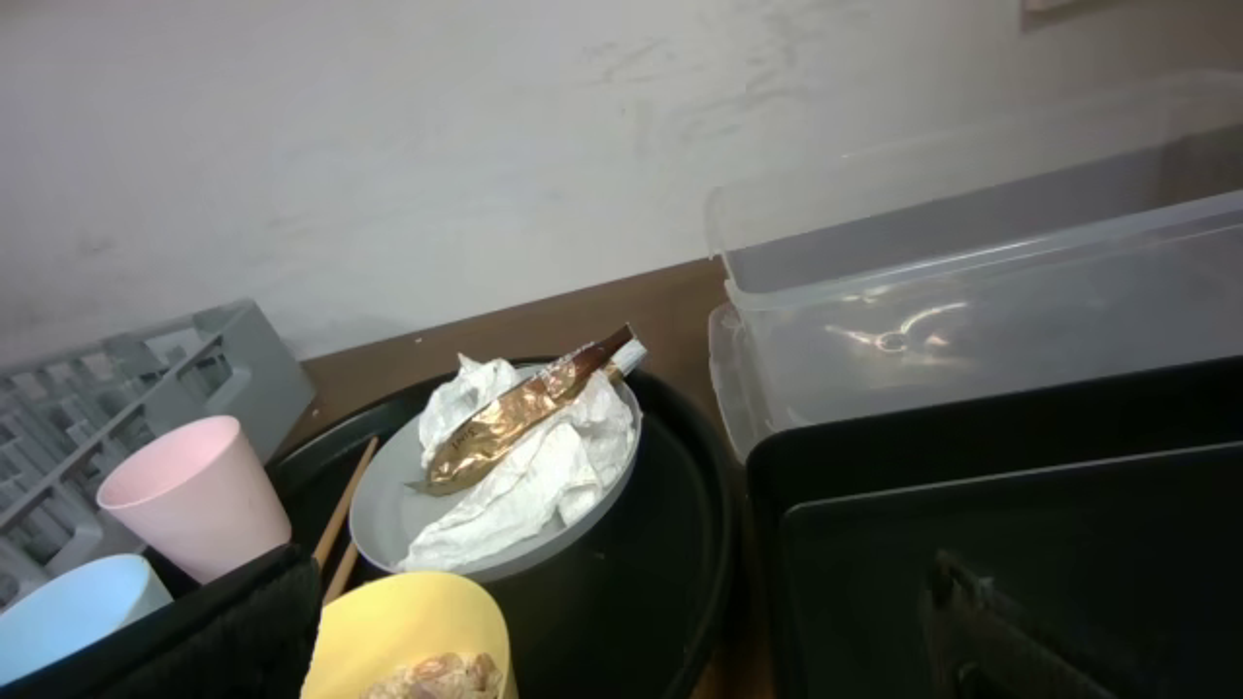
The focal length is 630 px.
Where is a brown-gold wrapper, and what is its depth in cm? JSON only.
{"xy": [490, 433], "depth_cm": 39.8}
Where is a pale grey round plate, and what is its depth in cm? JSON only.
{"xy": [395, 511], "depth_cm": 39.4}
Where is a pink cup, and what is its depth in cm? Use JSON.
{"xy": [187, 492], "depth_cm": 33.4}
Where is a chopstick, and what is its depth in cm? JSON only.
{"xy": [335, 521], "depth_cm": 40.4}
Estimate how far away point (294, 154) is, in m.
0.58
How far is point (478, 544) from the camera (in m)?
0.35
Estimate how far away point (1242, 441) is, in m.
0.28
